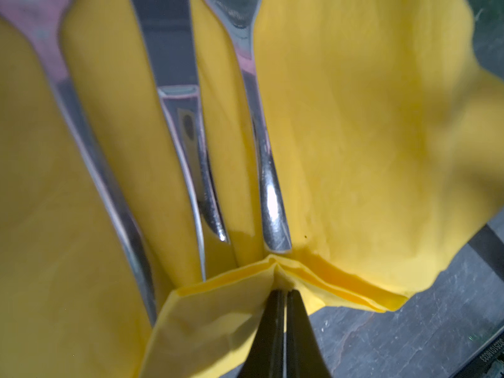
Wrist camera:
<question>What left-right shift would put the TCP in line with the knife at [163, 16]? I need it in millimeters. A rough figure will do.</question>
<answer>33mm to the left</answer>
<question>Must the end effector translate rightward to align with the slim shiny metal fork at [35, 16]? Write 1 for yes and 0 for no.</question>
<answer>0</answer>
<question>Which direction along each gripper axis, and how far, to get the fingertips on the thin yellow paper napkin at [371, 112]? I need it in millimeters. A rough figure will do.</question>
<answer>39mm to the right, 73mm up and 31mm forward</answer>
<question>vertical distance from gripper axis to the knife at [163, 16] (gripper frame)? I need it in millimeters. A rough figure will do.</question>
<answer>100mm up</answer>
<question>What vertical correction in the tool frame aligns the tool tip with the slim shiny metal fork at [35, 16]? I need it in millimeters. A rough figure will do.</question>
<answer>98mm up</answer>
